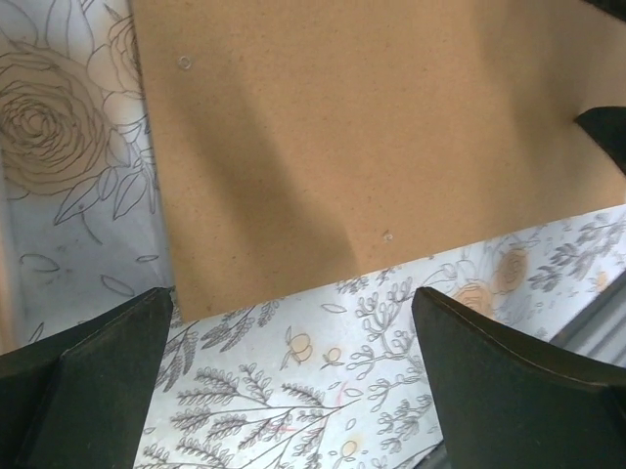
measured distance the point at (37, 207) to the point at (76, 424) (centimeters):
7
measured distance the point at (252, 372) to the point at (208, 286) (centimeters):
4
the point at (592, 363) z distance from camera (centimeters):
8
